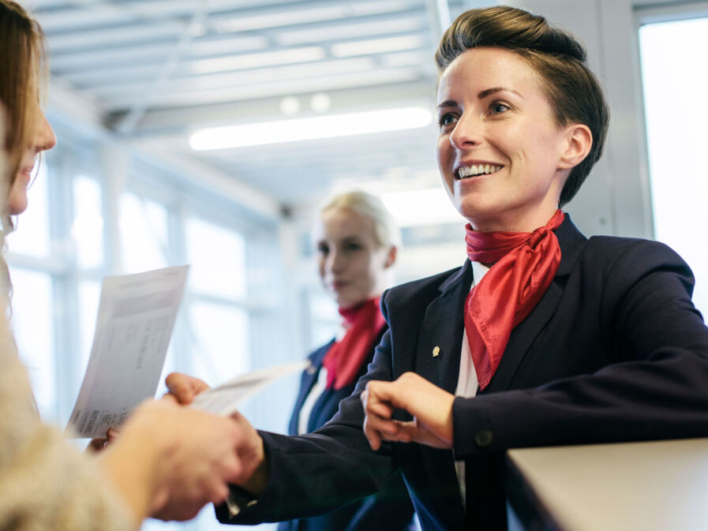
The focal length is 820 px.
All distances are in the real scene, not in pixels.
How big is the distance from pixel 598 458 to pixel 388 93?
7.55 metres

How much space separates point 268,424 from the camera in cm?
1361

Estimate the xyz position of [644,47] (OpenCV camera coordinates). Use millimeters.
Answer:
(870, -652, 2458)

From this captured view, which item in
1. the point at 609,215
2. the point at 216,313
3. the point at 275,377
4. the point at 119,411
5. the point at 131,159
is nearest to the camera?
the point at 275,377

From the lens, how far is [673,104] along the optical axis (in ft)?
7.97

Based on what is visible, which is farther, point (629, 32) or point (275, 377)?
point (629, 32)

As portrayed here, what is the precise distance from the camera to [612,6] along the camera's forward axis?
2.40m

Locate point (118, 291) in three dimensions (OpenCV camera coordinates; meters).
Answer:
(-0.44, 0.05, 1.52)

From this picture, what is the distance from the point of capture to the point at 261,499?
5.02ft

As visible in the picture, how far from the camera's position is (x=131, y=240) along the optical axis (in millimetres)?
9776

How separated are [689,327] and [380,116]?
7.50 m

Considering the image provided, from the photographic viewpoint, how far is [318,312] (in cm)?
1445

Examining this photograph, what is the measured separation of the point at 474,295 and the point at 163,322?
0.61 m

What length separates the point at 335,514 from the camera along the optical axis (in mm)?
2626

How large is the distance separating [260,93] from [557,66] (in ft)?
23.0

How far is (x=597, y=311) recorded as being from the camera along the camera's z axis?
156 cm

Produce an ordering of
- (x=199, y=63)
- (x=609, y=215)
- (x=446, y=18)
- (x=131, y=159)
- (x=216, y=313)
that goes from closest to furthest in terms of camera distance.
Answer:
(x=609, y=215)
(x=446, y=18)
(x=199, y=63)
(x=131, y=159)
(x=216, y=313)

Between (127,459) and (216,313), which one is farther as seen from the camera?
(216,313)

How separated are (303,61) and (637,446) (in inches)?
283

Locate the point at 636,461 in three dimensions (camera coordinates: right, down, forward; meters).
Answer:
(0.36, 0.25, 1.06)

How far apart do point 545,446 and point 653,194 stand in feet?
4.46

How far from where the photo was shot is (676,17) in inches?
97.1

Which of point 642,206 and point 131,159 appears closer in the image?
point 642,206
